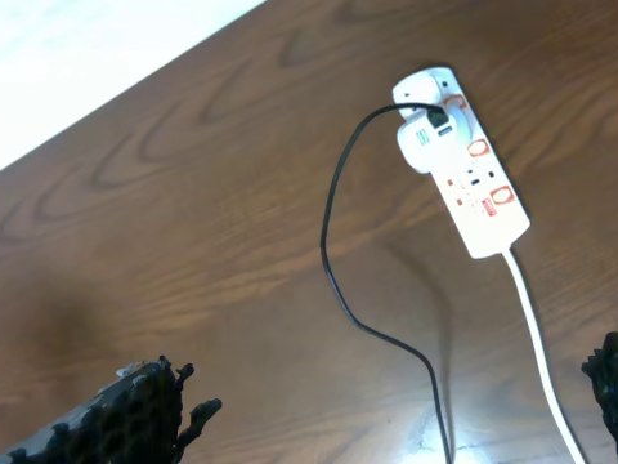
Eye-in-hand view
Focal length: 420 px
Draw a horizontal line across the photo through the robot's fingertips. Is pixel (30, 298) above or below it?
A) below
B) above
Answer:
B) above
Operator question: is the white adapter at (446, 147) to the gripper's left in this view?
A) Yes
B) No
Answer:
B) No
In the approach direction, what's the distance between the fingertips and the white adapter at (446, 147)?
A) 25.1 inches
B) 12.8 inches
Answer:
B) 12.8 inches
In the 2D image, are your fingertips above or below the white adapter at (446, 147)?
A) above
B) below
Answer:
B) below
